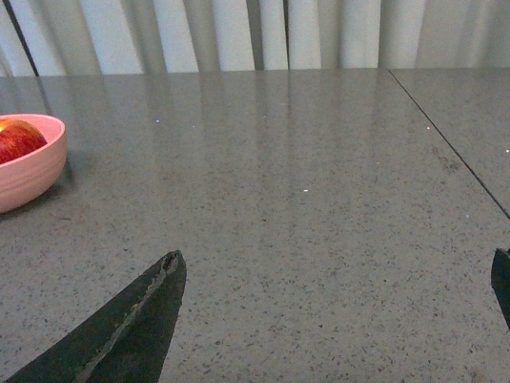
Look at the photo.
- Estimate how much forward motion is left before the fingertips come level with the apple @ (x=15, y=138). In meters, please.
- 0.218 meters
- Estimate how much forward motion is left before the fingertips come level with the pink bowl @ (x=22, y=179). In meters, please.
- 0.178 meters
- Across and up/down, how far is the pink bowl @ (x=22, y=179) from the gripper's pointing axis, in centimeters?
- 22.5 centimeters to the left, 8.3 centimeters down
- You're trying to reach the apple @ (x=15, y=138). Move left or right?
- left
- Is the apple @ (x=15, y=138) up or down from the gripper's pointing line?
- down
